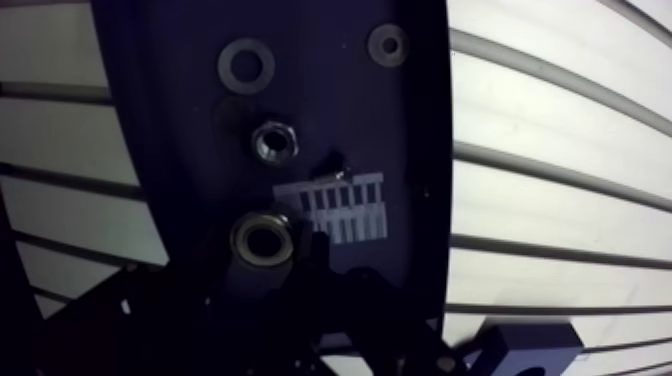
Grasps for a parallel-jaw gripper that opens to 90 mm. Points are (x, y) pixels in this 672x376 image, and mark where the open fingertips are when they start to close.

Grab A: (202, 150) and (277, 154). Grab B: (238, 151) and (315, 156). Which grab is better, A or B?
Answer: B

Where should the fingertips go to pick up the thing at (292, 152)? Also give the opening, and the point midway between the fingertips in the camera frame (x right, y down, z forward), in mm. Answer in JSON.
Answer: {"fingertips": [[230, 124], [322, 150]], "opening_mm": 40, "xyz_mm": [-23, -26, 158]}

